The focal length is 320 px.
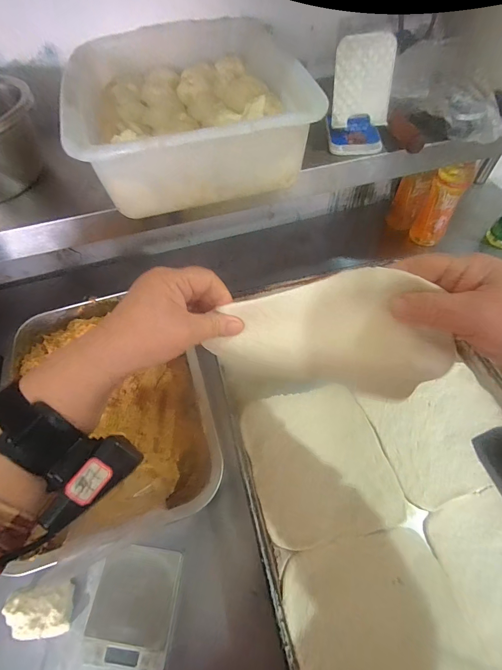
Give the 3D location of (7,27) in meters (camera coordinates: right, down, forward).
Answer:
(-0.362, -0.457, 0.479)

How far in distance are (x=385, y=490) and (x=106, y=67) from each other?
0.718 metres

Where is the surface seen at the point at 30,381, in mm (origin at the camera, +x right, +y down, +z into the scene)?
(-148, 31, 217)

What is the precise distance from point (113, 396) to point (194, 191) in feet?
0.979

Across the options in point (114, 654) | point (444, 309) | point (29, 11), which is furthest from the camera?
point (29, 11)

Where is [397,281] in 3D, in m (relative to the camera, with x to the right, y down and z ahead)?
(0.107, -0.039, 0.235)

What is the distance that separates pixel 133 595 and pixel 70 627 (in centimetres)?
8.5

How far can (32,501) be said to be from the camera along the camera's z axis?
0.708 feet

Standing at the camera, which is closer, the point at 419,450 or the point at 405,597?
the point at 405,597

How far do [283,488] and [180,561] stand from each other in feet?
0.558

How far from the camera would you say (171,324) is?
24.2cm

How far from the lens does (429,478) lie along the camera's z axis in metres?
0.429

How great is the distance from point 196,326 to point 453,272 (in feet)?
0.615

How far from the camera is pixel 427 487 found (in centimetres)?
42.2

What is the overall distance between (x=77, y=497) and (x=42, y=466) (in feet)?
0.107

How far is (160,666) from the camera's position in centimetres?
38.4

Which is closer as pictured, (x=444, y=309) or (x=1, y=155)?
(x=444, y=309)

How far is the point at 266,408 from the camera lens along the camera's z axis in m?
0.481

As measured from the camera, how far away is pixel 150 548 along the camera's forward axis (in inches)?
17.01

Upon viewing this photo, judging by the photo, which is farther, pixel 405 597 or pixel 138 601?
pixel 138 601

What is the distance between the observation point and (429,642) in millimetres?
345

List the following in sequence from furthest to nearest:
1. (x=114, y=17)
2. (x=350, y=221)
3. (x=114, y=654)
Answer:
(x=350, y=221), (x=114, y=17), (x=114, y=654)

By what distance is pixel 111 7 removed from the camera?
570mm
